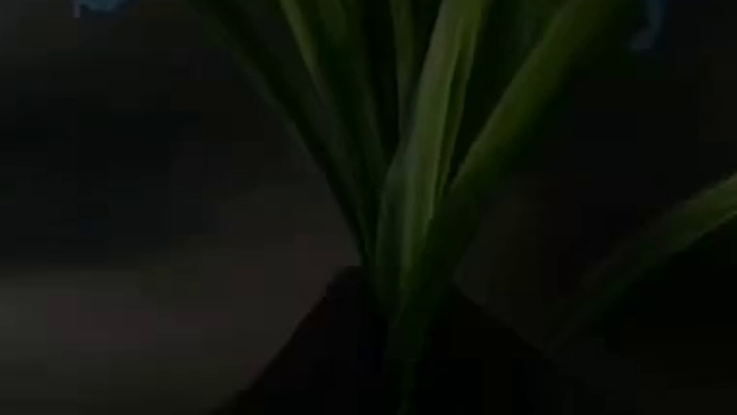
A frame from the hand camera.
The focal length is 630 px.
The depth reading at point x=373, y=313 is 9 centimetres.
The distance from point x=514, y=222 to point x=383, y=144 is 7 centimetres.
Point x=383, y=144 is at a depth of 10 centimetres.
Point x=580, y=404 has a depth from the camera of 6 centimetres.
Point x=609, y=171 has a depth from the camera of 15 centimetres.
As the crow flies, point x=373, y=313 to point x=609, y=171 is 9 centimetres.
